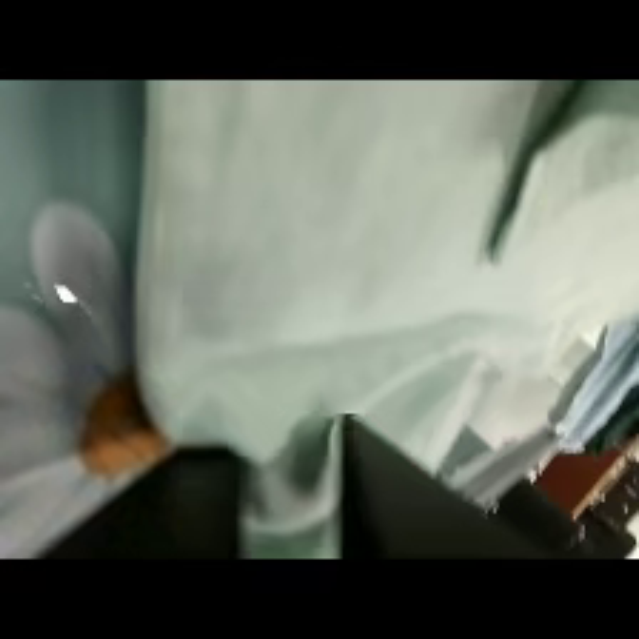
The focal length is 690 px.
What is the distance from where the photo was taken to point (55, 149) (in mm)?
98

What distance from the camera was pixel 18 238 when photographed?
10.3cm

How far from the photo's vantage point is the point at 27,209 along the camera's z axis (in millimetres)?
101

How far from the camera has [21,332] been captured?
0.11 meters

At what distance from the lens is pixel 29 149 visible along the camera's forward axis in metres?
0.10

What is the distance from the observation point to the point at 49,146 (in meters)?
0.10

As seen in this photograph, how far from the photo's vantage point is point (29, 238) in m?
0.10

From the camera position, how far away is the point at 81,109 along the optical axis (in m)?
0.10

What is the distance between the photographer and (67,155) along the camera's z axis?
100 millimetres
